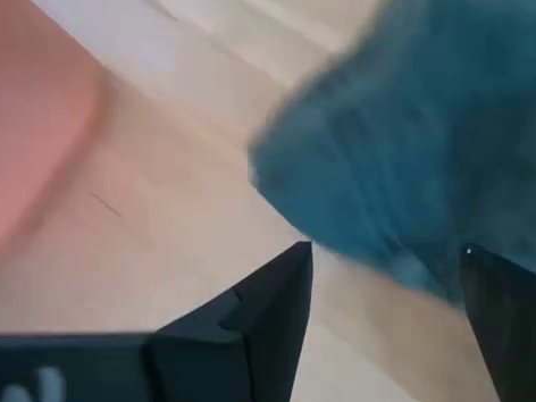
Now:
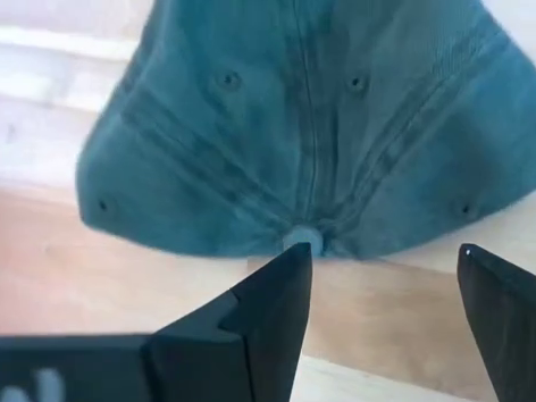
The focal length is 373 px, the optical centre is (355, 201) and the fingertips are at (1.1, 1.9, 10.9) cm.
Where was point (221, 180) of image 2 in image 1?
[372, 193]
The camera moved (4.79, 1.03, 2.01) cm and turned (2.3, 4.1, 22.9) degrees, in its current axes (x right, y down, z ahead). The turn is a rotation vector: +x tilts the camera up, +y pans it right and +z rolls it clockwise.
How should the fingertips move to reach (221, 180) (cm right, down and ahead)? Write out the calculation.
Match in image 1: (372, 193)
Lens distortion: small
With the camera's turn undone = (372, 193) rotated by (-2.3, -4.1, -22.9) degrees = (344, 207)
Shift in x = 344 - 221 = 123 px
Pixels from centre = 344 - 355 = -11 px
Depth = (focal length * move right - pixels from centre * move ahead) / shift = (373 * 4.79 - (-11) * 2.01) / 123 = (1786.67 - (-22.11)) / 123 = 1808.78 / 123 = 14.7 cm
Right of the camera = (x - centre x) * depth / focal length = (221 - 355) * 14.7 / 373 = -5.3 cm
Down from the camera = (y - centre y) * depth / focal length = (180 - 201) * 14.7 / 373 = -0.8 cm
Offset = (right, down, depth) - fingertips = (-5.3, -0.8, 14.7) - (1.1, 1.9, 10.9) = (-6.4, -2.7, 3.8) cm
Is that point where the fingertips would close? no
